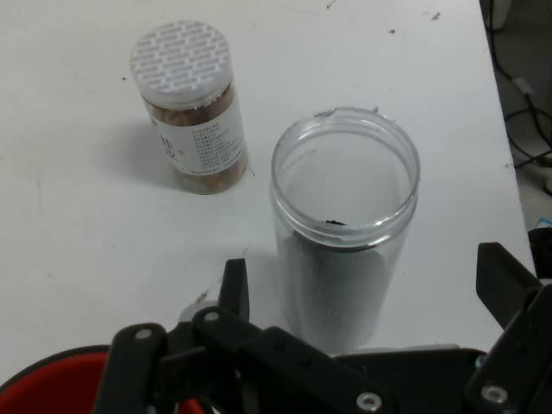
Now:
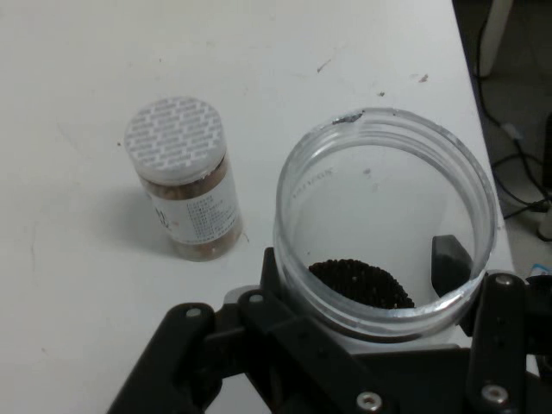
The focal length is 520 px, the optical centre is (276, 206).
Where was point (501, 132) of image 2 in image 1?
[512, 86]
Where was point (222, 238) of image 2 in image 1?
[228, 170]
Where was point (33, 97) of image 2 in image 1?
[38, 32]
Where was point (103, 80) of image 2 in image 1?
[108, 15]
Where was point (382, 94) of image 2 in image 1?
[392, 31]
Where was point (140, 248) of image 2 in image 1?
[146, 181]
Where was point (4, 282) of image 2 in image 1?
[13, 212]
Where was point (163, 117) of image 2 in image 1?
[169, 41]
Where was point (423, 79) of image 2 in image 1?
[434, 17]
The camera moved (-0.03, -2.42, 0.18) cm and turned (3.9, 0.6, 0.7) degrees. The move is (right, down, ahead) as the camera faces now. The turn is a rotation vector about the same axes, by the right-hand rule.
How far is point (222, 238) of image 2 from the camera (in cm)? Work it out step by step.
In image 1: (228, 170)
Lens distortion: small
With the camera's turn undone = (228, 170) rotated by (-3.9, -0.6, -0.7) degrees = (222, 206)
Parallax in y = 206 − 238 = -32 px
Pixels from centre = 206 − 206 = 0 px
Depth = (focal length × move down − pixels from centre × move ahead) ÷ parallax = (520 × (-2.42) − 0 × 0.18) ÷ (-32) = (-1258.4 − 0) ÷ (-32) = -1258.4 ÷ (-32) = 39.3 cm
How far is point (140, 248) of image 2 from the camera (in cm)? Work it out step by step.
In image 1: (146, 181)
Lens distortion: small
With the camera's turn undone = (146, 181) rotated by (-3.9, -0.6, -0.7) degrees = (140, 218)
Parallax in y = 218 − 248 = -30 px
Pixels from centre = 218 − 206 = 12 px
Depth = (focal length × move down − pixels from centre × move ahead) ÷ parallax = (520 × (-2.42) − 12 × 0.18) ÷ (-30) = (-1258.4 − 2.16) ÷ (-30) = -1260.56 ÷ (-30) = 42.0 cm
